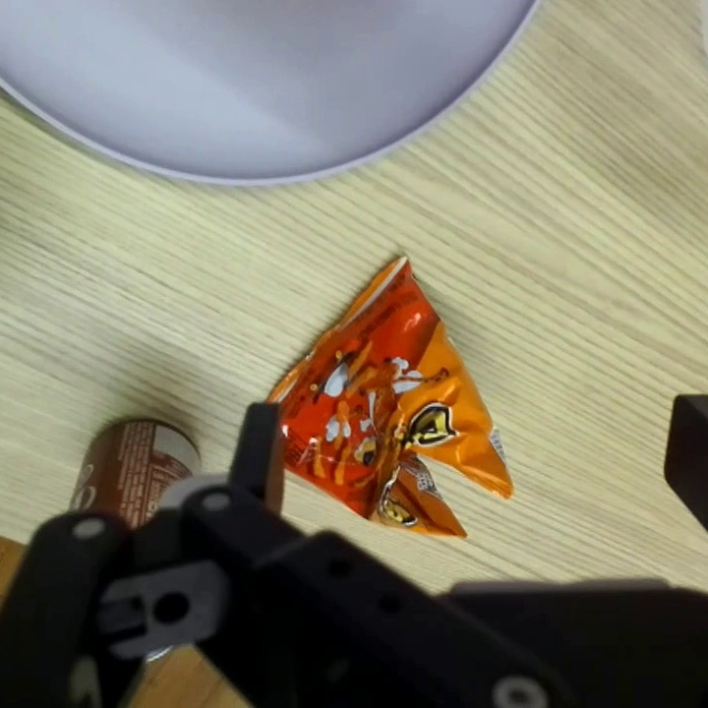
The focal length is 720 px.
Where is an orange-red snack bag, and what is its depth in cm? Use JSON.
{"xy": [380, 401], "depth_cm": 31.5}
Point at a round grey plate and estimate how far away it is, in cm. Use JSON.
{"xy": [236, 91], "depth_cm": 29.8}
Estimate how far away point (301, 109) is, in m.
0.303
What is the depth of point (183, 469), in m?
0.324
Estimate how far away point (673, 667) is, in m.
0.080
